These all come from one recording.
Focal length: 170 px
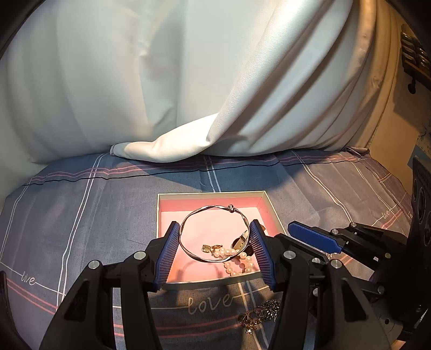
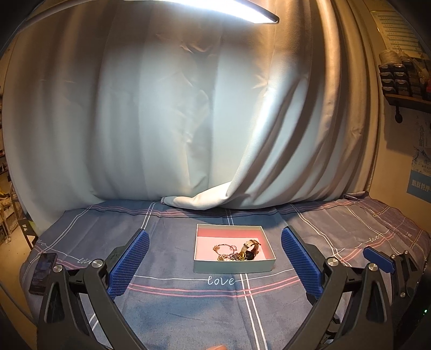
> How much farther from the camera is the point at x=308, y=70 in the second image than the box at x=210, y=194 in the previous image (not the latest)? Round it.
6 centimeters
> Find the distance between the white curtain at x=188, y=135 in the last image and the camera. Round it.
56 centimeters
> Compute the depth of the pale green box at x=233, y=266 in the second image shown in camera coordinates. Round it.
35 centimeters
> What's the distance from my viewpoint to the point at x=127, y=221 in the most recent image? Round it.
53 centimeters
